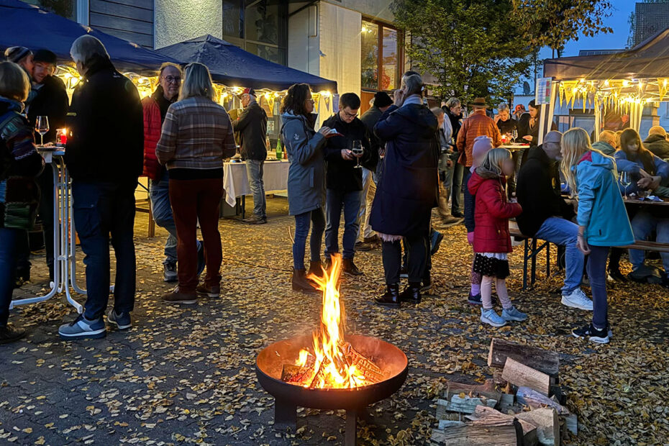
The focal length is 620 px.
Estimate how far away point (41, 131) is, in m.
5.508
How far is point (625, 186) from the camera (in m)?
7.035
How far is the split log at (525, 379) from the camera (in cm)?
372.7
